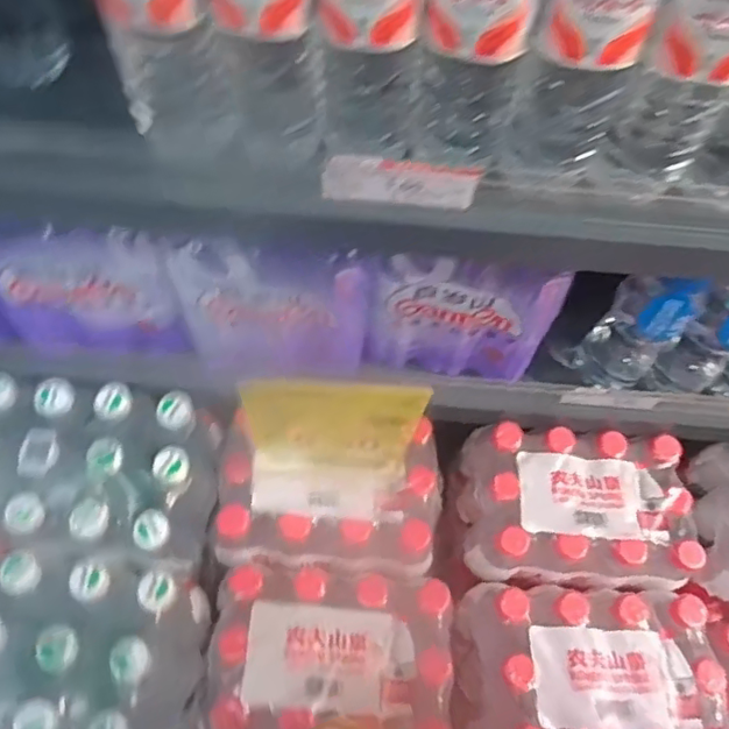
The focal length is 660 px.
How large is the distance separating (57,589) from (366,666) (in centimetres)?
30.6

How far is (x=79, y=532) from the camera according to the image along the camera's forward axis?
616 millimetres

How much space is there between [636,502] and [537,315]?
245 mm

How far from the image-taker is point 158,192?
479 mm

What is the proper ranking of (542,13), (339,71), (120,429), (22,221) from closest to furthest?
1. (542,13)
2. (339,71)
3. (22,221)
4. (120,429)

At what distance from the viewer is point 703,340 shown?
0.619 meters

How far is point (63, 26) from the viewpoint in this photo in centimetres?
48.4

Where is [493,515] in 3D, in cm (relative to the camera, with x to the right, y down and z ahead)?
(14.1, 16.6, 72.0)

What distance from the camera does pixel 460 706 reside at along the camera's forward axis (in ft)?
2.256

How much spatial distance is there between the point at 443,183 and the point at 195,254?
22.8cm

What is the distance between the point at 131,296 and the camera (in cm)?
61.9

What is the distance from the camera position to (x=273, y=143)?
0.432 metres

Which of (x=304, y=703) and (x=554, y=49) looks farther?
(x=304, y=703)

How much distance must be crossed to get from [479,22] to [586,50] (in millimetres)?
62

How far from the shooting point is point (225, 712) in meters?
0.579

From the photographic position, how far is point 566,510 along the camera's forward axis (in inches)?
27.04

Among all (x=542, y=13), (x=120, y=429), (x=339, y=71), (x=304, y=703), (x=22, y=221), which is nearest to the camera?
(x=542, y=13)

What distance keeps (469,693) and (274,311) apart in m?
0.447

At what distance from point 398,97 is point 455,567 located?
1.929 ft

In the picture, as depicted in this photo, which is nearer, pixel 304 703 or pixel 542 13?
pixel 542 13

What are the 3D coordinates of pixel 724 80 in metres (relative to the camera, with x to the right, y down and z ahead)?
(0.205, -0.161, 0.373)

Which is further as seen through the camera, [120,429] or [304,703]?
[120,429]

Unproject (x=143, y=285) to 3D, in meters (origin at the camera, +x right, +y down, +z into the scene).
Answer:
(-0.204, -0.073, 0.608)
